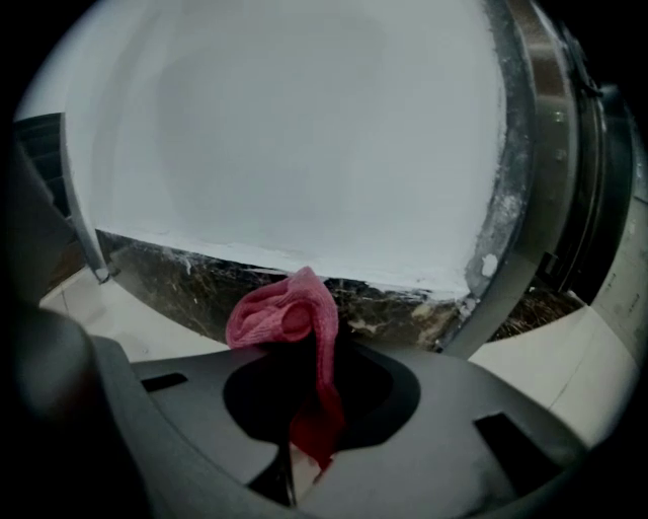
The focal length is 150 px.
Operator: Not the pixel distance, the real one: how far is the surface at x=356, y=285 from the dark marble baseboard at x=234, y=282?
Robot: about 8.8 cm
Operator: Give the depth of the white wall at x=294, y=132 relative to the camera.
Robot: about 6.9 cm
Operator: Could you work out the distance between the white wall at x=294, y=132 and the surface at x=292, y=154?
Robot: about 1.3 cm
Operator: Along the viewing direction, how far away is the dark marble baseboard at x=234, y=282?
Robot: about 10.1 cm
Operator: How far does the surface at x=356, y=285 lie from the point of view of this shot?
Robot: about 9.4 cm
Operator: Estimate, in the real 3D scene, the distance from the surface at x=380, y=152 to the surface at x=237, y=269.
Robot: about 11.5 cm
